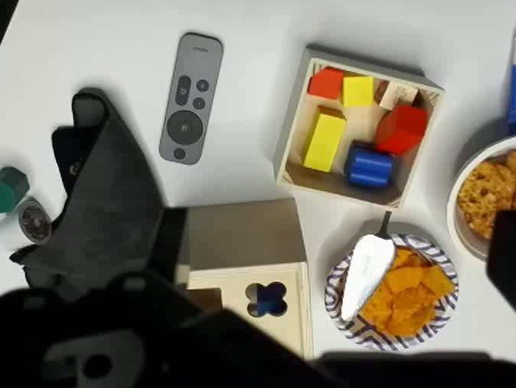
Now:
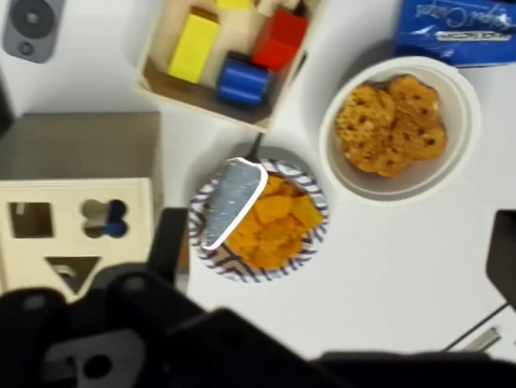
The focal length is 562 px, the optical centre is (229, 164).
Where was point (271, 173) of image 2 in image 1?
[399, 246]
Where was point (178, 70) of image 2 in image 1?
[312, 162]
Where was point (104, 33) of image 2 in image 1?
[244, 135]
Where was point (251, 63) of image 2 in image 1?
[375, 150]
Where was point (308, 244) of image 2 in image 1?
[441, 311]
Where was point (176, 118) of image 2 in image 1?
[309, 202]
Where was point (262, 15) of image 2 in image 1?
[383, 109]
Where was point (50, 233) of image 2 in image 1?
hidden
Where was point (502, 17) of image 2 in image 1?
out of view
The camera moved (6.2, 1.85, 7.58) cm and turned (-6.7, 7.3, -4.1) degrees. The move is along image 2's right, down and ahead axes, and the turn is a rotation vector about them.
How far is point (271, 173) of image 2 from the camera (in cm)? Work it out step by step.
In image 1: (399, 246)
Lens distortion: small
With the camera's turn undone = (399, 246) rotated by (6.7, -7.3, 4.1) degrees = (318, 187)
Disparity in x = 318 - 271 = 47 px
Pixels from centre = 318 - 229 = 89 px
Depth = (focal length * move right - pixels from centre * move ahead) / disparity = (562 * 6.2 - 89 * 7.58) / 47 = (3484.4 - 674.62) / 47 = 2809.78 / 47 = 59.8 cm
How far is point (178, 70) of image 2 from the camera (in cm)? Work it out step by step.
In image 1: (312, 162)
Lens distortion: small
With the camera's turn undone = (312, 162) rotated by (6.7, -7.3, 4.1) degrees = (242, 100)
Disparity in x = 242 - 178 = 64 px
Pixels from centre = 242 - 229 = 13 px
Depth = (focal length * move right - pixels from centre * move ahead) / disparity = (562 * 6.2 - 13 * 7.58) / 64 = (3484.4 - 98.54) / 64 = 3385.86 / 64 = 52.9 cm
